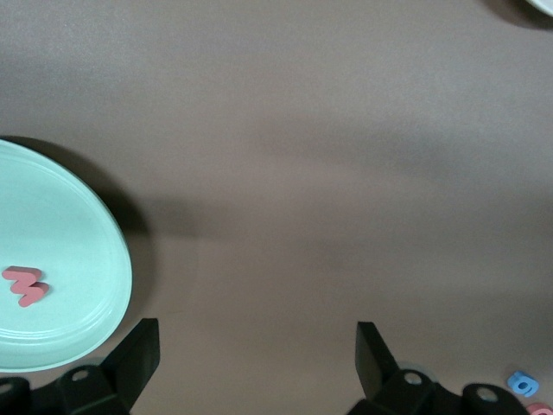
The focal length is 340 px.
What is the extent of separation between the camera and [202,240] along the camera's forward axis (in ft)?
0.944

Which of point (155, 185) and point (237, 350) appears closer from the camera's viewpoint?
point (155, 185)

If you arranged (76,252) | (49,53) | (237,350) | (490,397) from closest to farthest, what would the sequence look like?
(490,397) < (49,53) < (76,252) < (237,350)

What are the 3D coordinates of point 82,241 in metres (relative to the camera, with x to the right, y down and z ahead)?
(-0.161, 0.025, 0.273)

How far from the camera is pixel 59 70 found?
0.234 meters

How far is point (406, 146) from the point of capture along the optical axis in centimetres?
27.7

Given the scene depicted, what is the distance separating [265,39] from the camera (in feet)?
0.788

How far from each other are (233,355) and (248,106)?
0.237m

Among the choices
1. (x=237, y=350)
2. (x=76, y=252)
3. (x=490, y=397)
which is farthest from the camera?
(x=237, y=350)

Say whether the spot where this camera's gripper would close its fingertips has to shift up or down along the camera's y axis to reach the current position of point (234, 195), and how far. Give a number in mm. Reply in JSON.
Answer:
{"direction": "up", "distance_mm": 75}

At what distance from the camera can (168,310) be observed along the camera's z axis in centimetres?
30.8

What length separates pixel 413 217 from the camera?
0.982 feet

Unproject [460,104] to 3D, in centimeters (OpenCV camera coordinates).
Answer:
(14.6, -8.7, 26.9)

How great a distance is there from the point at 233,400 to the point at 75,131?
298 millimetres

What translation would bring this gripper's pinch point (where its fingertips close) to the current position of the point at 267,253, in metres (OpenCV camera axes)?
(0.000, -0.025, 0.133)

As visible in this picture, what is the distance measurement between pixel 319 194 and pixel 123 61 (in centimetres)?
17.8

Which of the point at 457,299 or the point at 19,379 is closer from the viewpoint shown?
the point at 19,379

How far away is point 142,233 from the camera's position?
0.919ft

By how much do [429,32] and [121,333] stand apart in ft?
1.196

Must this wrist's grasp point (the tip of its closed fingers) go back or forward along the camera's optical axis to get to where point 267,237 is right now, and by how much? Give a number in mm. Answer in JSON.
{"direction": "forward", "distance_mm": 128}

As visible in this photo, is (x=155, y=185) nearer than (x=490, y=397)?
No

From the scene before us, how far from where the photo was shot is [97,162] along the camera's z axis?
0.257 metres

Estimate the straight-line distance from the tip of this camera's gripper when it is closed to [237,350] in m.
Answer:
0.185

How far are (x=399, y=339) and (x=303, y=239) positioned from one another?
0.158 meters

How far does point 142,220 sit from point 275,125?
0.440 feet

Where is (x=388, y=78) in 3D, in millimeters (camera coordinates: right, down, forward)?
(84, -103, 257)

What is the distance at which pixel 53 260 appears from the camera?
10.87 inches
